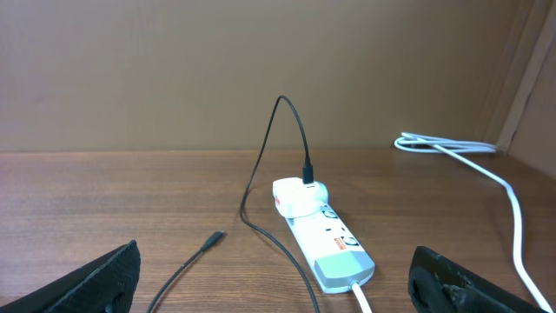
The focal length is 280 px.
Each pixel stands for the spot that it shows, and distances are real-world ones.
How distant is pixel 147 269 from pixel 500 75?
0.746 meters

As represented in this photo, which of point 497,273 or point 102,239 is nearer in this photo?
point 497,273

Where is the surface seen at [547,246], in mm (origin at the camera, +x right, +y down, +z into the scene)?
(349, 116, 358)

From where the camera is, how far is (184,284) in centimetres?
30.5

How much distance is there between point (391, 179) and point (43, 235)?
546mm

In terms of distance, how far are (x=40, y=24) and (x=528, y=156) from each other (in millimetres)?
999

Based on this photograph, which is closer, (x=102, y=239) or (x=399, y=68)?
(x=102, y=239)

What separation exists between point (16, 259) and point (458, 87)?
31.58 inches

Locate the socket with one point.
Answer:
[334,248]

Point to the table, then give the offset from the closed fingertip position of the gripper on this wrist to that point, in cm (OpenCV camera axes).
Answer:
(174, 217), offset (-14.8, 5.6, 31.7)

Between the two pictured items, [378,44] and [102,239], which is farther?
[378,44]

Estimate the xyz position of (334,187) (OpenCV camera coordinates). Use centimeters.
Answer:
(10.3, 5.5, 48.7)

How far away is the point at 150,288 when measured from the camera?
11.83 inches

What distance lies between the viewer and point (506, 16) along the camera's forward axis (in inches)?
21.39

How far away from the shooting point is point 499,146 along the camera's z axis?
64.3cm

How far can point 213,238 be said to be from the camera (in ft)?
1.197

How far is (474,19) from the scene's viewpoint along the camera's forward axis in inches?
21.43

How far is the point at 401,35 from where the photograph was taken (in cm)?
55.2

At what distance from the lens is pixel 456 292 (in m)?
0.072
